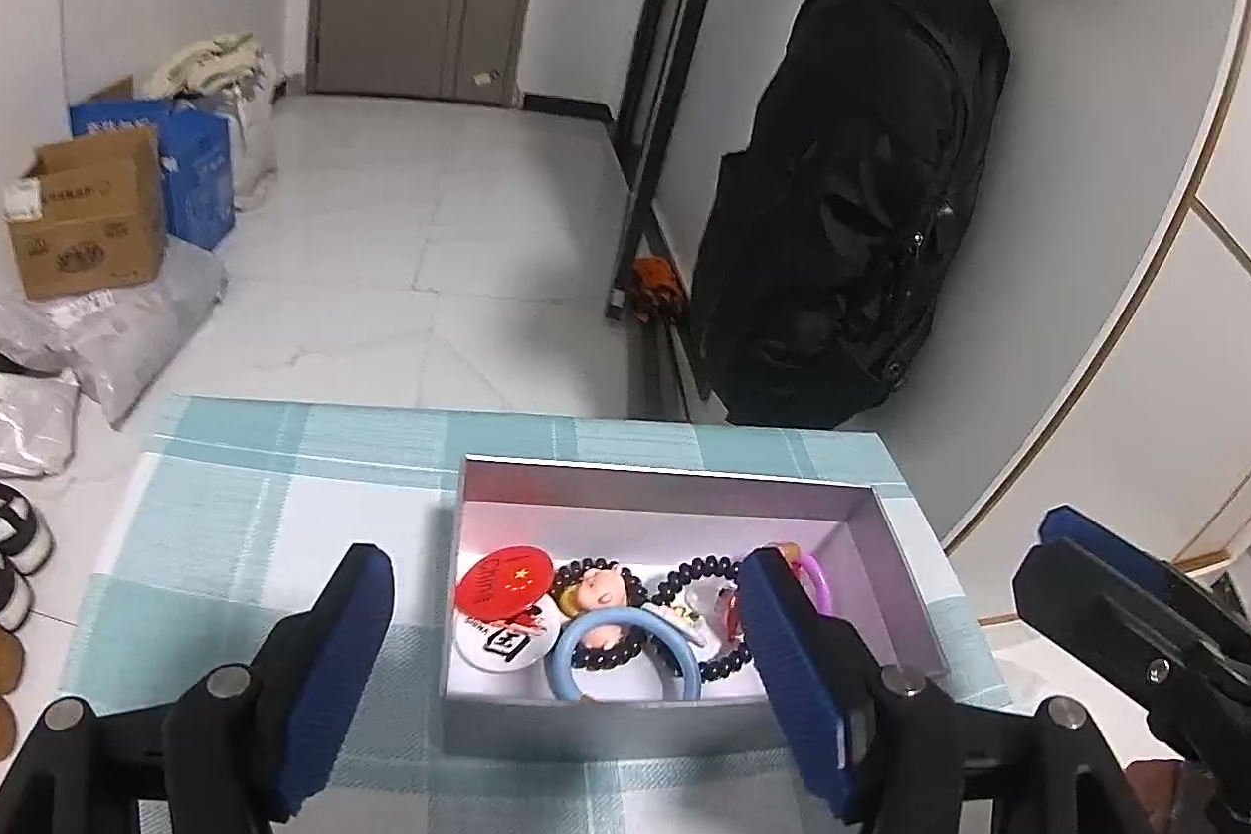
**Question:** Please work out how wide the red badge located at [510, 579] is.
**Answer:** about 1.7 inches

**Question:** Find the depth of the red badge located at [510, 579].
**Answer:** about 9.6 inches

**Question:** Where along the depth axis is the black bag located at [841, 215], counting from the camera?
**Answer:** about 16.8 inches

